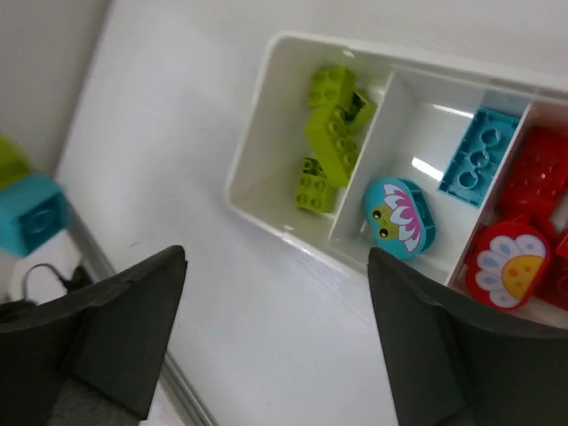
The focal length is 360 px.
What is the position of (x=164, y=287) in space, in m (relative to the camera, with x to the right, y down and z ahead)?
(-0.042, 0.026, 0.128)

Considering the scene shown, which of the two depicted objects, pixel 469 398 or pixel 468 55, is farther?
pixel 468 55

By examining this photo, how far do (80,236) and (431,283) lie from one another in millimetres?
646

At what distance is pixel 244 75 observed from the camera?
15.80 inches

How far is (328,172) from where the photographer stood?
30.3 cm

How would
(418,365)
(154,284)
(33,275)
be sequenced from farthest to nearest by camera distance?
(33,275), (154,284), (418,365)

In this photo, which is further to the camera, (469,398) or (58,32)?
(58,32)

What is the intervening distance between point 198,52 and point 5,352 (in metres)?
0.45

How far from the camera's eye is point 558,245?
0.682 feet

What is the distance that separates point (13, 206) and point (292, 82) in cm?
21.0

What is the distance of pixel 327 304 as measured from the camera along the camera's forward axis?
0.35m

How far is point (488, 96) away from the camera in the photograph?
0.21 m

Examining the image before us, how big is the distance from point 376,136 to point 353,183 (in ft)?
0.12

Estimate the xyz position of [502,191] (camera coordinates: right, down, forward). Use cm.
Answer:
(14.8, -1.4, 23.9)

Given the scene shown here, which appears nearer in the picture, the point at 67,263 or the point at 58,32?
the point at 58,32

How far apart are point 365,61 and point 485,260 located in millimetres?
156

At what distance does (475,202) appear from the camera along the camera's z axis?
9.86 inches

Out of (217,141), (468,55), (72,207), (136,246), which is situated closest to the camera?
(468,55)

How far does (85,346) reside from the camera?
0.08 meters

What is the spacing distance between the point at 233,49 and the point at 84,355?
1.302 ft

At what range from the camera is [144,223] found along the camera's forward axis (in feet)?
1.68

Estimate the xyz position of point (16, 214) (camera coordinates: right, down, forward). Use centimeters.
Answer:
(-12.8, 0.1, 17.2)

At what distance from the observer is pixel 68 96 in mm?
612
